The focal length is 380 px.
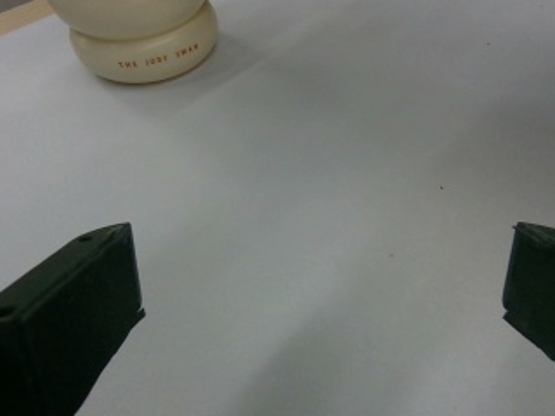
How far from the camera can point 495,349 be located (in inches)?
6.08

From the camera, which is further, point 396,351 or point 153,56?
point 153,56

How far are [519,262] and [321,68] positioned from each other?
0.747 feet

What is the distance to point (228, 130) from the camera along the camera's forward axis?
0.787 feet

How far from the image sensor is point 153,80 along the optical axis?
0.865ft

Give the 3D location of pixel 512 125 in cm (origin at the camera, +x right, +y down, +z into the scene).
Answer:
(14.9, -5.2, 23.1)

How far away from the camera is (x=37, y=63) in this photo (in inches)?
11.57

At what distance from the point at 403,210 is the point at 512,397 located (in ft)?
0.311

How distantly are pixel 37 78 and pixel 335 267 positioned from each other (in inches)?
10.27

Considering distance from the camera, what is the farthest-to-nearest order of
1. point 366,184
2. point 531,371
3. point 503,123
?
point 503,123
point 366,184
point 531,371

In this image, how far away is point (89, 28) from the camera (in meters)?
0.234

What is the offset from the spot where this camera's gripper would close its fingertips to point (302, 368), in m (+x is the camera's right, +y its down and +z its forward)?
(-0.003, 0.059, 0.041)

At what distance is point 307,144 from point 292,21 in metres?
0.146

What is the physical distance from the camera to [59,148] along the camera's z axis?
238mm

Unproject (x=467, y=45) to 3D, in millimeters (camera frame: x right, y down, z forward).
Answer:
(147, -126, 284)

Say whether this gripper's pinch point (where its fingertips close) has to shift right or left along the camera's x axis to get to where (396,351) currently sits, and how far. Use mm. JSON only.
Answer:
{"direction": "right", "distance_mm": 36}

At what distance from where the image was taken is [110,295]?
0.079 metres

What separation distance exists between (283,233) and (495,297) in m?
0.103

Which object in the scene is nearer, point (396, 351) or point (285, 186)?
point (396, 351)

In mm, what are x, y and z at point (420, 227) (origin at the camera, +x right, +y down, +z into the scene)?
(74, 10, 191)

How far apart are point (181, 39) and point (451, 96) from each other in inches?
7.32

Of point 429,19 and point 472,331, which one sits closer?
point 472,331

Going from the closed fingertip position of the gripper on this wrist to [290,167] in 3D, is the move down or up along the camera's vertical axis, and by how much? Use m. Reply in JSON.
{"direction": "up", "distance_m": 0.031}

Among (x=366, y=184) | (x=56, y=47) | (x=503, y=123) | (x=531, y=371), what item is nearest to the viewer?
(x=531, y=371)

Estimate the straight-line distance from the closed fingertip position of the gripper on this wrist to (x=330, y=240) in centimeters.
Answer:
7.8

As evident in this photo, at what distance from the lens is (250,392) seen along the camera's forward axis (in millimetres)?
150

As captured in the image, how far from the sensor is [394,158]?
0.219m
